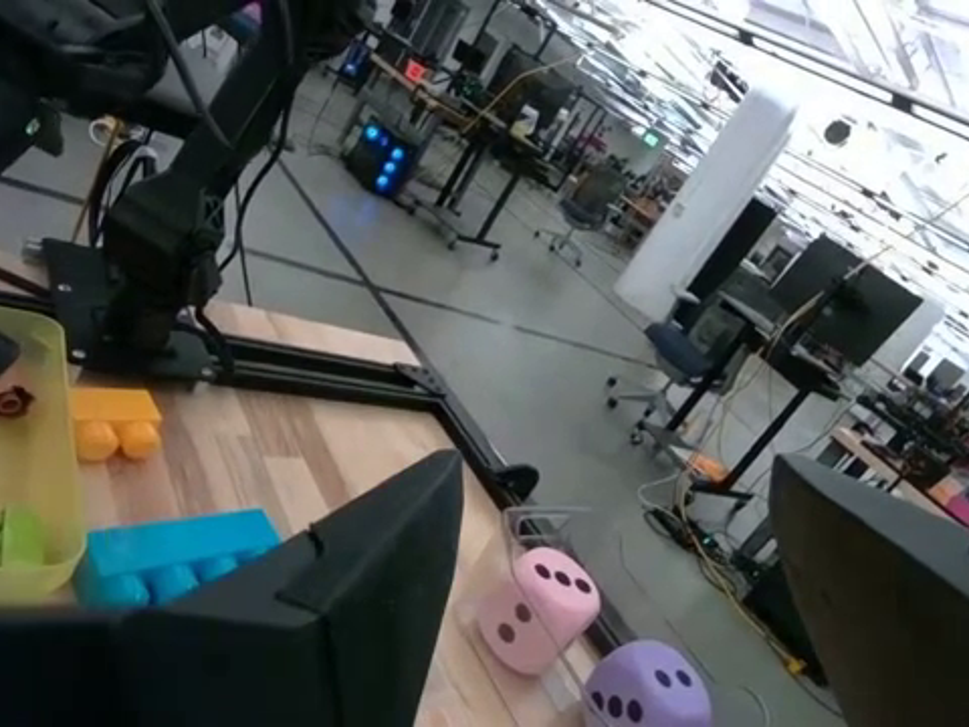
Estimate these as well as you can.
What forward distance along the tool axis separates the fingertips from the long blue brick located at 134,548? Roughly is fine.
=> approximately 26cm
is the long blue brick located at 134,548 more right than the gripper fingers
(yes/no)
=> no
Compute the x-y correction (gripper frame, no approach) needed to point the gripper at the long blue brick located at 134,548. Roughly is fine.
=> 29cm to the left / 21cm down
